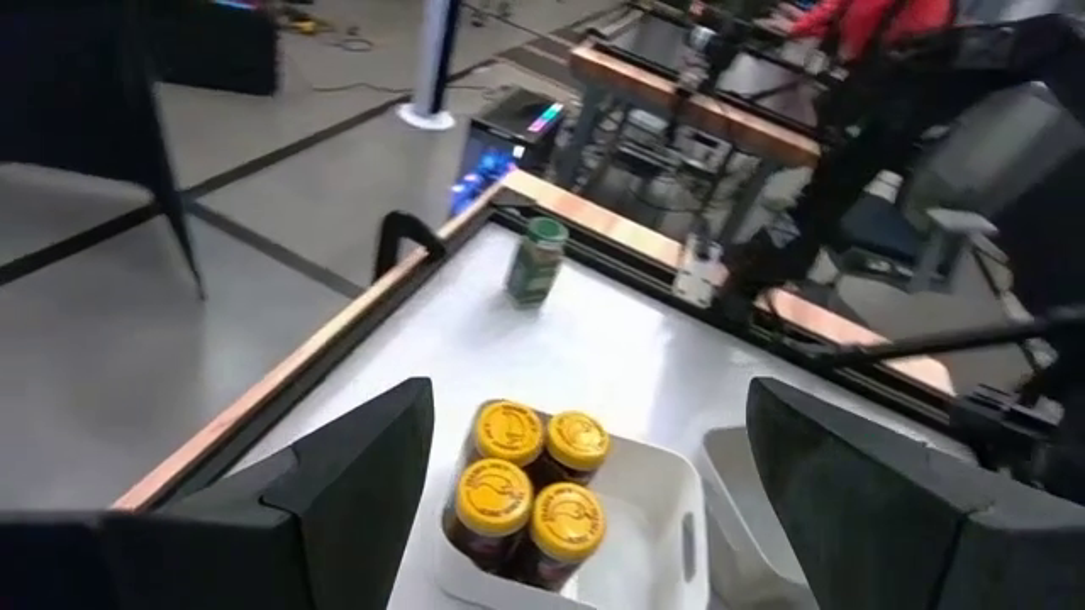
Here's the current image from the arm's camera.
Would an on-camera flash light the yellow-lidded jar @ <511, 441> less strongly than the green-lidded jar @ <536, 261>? no
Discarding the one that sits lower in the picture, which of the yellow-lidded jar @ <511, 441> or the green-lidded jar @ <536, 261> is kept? the green-lidded jar
